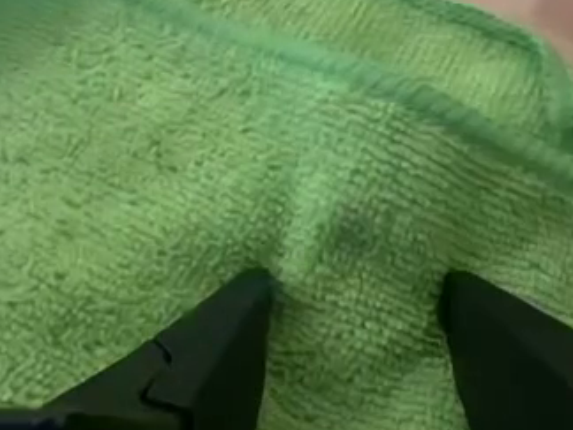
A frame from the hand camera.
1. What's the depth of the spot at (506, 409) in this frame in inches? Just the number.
3.1
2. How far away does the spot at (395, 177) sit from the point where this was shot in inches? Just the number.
4.1
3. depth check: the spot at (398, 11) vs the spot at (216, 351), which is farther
spot at (398, 11)
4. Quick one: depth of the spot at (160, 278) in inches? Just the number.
4.2
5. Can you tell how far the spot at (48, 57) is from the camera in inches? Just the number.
4.8
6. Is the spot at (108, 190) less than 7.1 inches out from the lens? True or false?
True
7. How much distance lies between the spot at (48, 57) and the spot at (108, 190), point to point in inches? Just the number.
1.3
